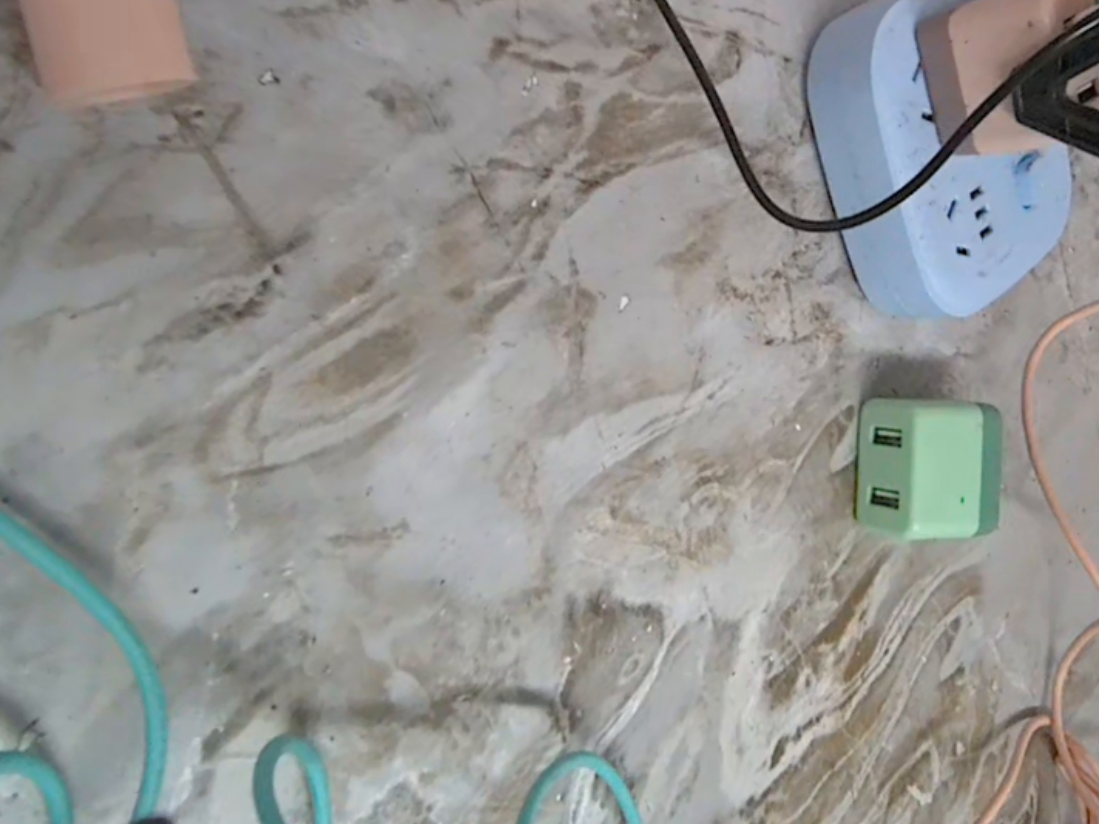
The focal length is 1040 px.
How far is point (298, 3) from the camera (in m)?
0.22
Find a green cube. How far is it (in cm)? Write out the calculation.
Position in the image: (925, 472)
Edge pixels: (852, 468), (1002, 475)
Size in pixels = sqrt((1002 - 852)**2 + (475 - 468)**2) = 150 px
True size ~ 5.1 cm
Distance = focal length * true size / size in pixels = 1040 * 5.1 / 150 = 35.4 cm
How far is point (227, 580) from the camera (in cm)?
21.2
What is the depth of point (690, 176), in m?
0.29
